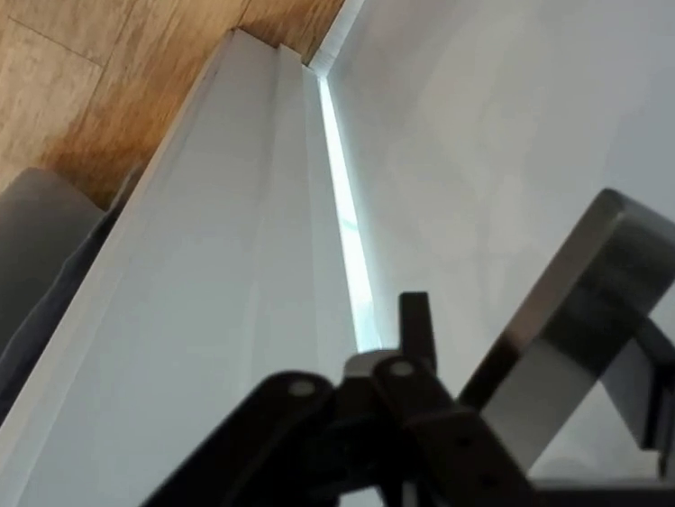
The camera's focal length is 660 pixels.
larger camera distance point (x=269, y=4) or point (x=394, y=188) ... Point (x=269, y=4)
which farther point (x=207, y=481) vs point (x=638, y=136) ... Point (x=638, y=136)
point (x=128, y=276) depth value ... 0.328 meters
camera range to point (x=332, y=192) ... 0.599 meters
